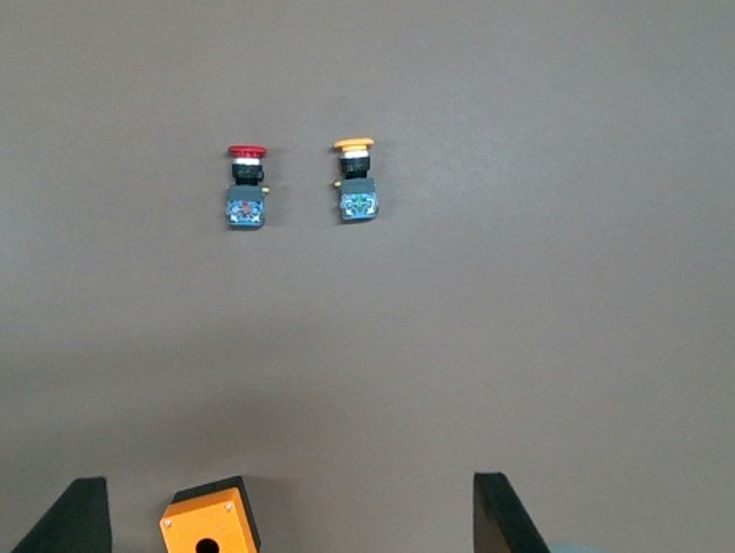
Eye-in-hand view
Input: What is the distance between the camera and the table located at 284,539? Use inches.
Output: 25.1
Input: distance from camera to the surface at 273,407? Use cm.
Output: 62.7
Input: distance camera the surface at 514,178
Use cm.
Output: 62.6
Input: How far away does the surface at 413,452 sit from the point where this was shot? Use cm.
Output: 64.0
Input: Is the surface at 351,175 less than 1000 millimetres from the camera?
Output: yes
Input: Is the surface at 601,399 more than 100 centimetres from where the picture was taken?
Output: no
